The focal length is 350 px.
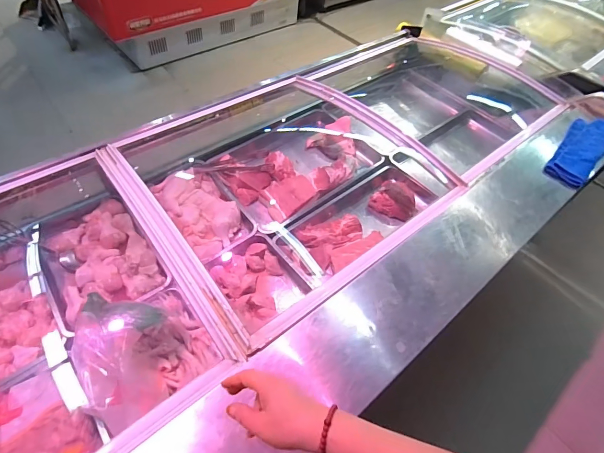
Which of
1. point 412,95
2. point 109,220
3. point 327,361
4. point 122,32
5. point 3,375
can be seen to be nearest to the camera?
point 327,361

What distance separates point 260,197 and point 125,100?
1688mm

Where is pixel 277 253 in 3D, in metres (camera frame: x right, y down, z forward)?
(-0.075, 0.080, 1.054)

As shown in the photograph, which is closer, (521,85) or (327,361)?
(327,361)

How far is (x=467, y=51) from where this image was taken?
146.1 centimetres

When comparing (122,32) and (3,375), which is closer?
(3,375)

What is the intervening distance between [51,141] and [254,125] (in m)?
1.452

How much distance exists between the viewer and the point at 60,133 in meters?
2.032

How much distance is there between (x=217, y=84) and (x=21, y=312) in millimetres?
1966

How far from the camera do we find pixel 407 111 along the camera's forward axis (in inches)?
61.03

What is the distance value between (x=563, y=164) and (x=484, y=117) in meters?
0.548

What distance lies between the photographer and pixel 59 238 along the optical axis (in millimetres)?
1012

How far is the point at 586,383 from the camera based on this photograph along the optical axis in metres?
1.435

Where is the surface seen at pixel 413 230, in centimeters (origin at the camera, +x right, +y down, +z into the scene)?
(26.8, 0.8, 85.7)

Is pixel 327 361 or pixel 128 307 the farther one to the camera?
pixel 128 307

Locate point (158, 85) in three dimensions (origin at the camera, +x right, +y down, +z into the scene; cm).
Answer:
(-100.8, -98.6, 234.6)

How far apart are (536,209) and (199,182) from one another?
98.4 cm

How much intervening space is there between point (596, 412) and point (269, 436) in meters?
1.533

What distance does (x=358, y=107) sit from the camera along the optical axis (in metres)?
1.105

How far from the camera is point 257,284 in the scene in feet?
3.379

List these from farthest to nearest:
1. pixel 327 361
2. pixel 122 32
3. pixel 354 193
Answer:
1. pixel 122 32
2. pixel 354 193
3. pixel 327 361

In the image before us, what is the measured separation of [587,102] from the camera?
3.949ft

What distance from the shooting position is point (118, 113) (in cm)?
222.6
